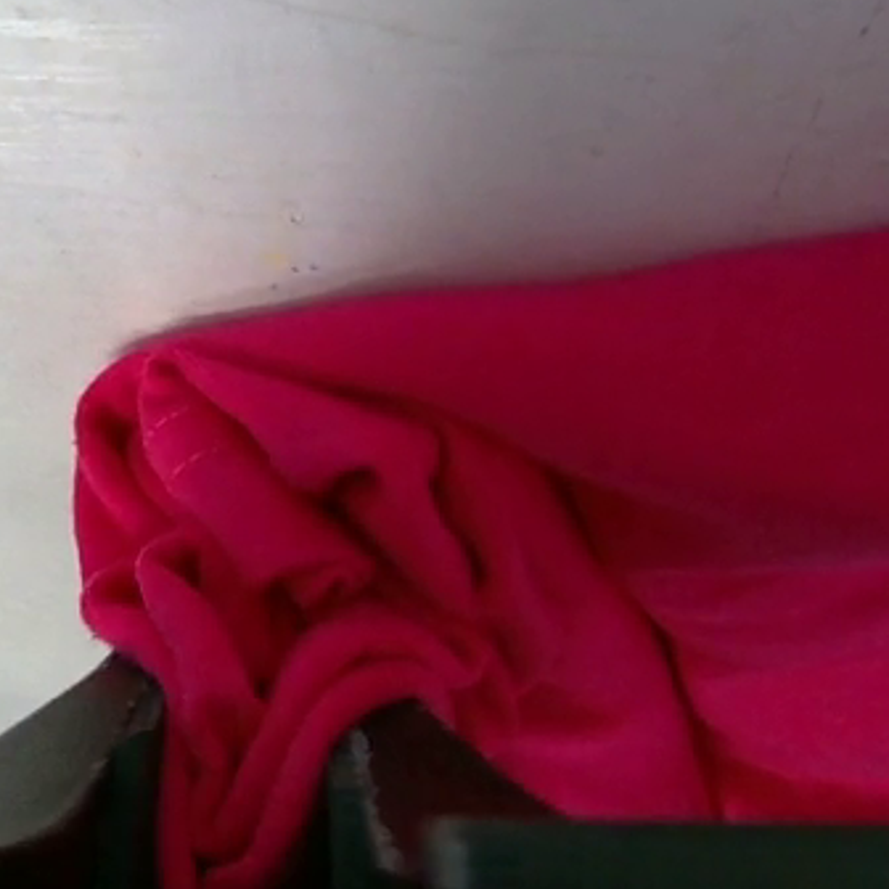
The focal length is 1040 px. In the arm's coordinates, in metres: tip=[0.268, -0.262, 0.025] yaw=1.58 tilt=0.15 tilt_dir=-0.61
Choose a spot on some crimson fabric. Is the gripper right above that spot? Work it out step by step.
Crimson fabric: pixel (773, 533)
Going straight down, the gripper lands at: (282, 508)
Gap right in the image ~ 0.058 m
Gap up in the image ~ 0.034 m (measured parallel to the ground, though from here the point appears below the landing spot)
Image right, in the arm's axes = (cos(yaw), sin(yaw)) = (cos(1.58), sin(1.58)) = (-0.009, 1.000)
Image up, in the arm's axes = (-sin(yaw), cos(yaw)) = (-1.000, -0.009)
Move = gap right * image right + gap up * image up = 0.058 * (-0.009, 1.000) + 0.034 * (-1.000, -0.009) = (-0.035, 0.058) m
New position = tip + move = (0.268, -0.262) + (-0.035, 0.058) = (0.233, -0.204) m
Length of the move = sqrt((-0.035)**2 + 0.058**2) = 0.068 m
Lined up (within 0.02 m)? 0.068 >= 0.02, so no
